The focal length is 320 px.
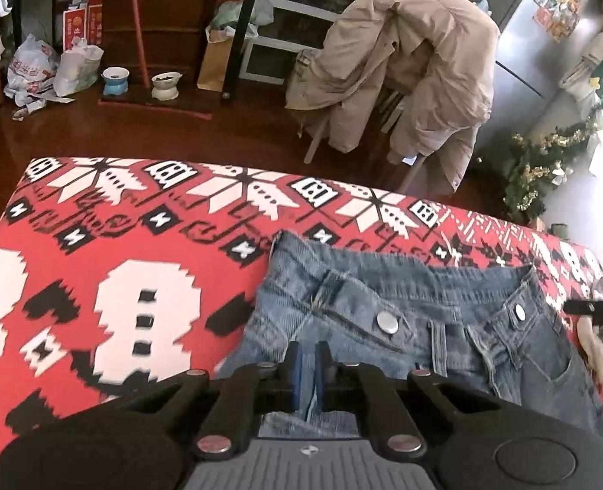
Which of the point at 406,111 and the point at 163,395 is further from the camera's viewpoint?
the point at 406,111

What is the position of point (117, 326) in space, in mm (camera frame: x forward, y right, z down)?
(169, -113, 47)

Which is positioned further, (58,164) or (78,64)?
(78,64)

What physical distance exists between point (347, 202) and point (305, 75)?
2.619 ft

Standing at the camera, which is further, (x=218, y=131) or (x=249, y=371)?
(x=218, y=131)

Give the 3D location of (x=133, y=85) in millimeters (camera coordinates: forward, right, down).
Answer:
(1175, -749, -729)

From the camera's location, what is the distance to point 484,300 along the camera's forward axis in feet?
0.897

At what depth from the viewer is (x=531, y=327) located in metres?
0.269

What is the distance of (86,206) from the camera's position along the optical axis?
21.1 centimetres

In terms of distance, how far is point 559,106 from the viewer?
1112 mm

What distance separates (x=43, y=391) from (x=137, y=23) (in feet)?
4.216

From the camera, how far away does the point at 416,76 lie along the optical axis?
0.791 meters

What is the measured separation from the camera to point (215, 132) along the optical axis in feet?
3.738

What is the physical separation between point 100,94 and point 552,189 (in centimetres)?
212.9

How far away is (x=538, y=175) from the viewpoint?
116.1cm

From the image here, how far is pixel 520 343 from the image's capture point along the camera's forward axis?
9.79 inches

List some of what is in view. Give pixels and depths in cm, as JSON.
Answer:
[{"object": "small decorated tree", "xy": [540, 176], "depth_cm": 116.5}, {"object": "beige coat", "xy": [419, 73], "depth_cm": 77.5}, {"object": "red patterned blanket", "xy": [116, 276], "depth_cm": 18.8}]

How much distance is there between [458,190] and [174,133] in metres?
1.258
